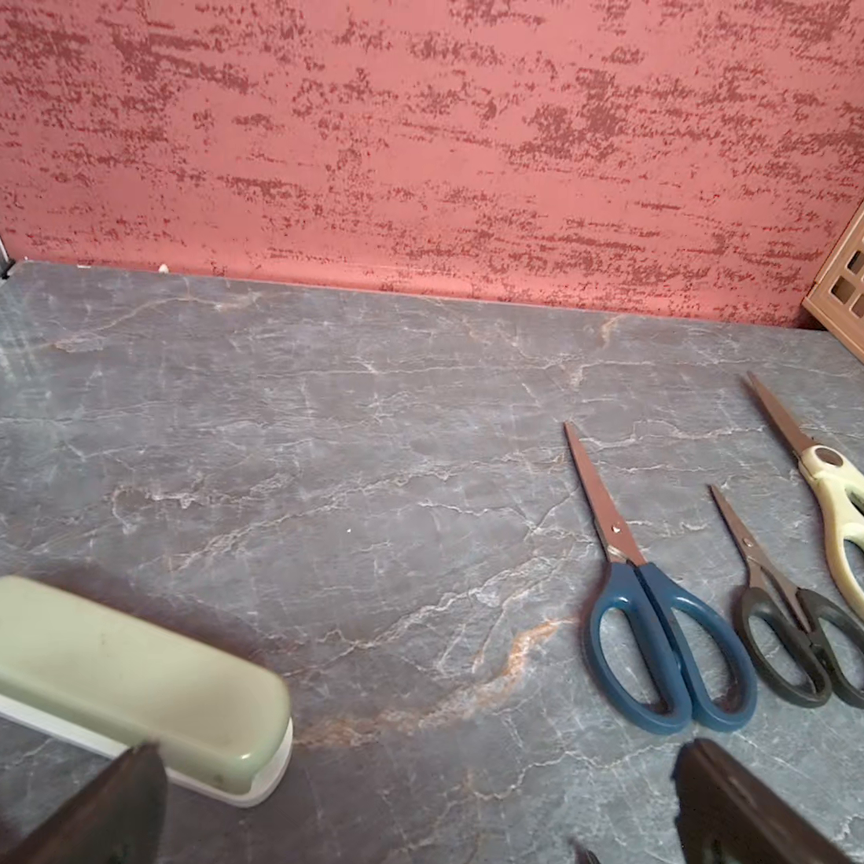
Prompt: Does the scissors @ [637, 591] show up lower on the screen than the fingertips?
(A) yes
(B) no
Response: B

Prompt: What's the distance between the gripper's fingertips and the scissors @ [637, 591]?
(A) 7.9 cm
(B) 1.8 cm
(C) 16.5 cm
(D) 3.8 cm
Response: C

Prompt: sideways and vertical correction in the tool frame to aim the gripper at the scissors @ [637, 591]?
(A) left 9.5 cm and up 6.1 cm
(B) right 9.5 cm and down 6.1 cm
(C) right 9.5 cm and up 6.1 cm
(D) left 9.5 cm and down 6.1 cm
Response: B

